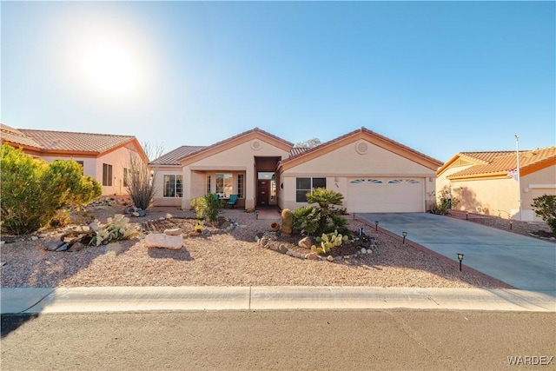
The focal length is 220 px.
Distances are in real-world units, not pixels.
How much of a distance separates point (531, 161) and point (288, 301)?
20897 mm

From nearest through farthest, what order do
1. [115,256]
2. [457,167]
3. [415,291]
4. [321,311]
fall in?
[321,311] → [415,291] → [115,256] → [457,167]

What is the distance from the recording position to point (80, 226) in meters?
9.59

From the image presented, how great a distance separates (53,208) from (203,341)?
9177 millimetres

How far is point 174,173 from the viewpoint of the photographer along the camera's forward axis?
18.2 metres

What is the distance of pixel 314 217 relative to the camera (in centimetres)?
816

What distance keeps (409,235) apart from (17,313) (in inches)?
452

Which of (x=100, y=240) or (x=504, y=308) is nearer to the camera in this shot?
(x=504, y=308)

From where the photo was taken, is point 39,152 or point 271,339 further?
point 39,152

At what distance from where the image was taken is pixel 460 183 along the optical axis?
20.1 metres

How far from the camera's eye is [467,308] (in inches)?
165

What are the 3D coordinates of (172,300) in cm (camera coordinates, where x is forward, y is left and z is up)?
(431, 205, -223)

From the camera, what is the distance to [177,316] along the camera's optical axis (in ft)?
12.3

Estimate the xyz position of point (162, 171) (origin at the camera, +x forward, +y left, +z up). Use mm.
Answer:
(18078, 9443, 1132)

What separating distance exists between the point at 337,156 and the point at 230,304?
1287cm

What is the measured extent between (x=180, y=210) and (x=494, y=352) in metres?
16.5

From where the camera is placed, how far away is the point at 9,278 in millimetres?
5070

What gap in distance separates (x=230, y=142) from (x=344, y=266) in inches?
494

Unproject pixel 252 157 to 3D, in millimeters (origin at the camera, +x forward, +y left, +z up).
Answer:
(16359, 1888, 2048)

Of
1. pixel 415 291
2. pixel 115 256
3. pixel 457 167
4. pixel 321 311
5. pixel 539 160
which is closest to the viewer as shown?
pixel 321 311

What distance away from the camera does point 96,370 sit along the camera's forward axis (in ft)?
8.80

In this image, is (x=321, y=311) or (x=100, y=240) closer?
(x=321, y=311)

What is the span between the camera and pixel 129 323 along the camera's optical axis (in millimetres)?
3561
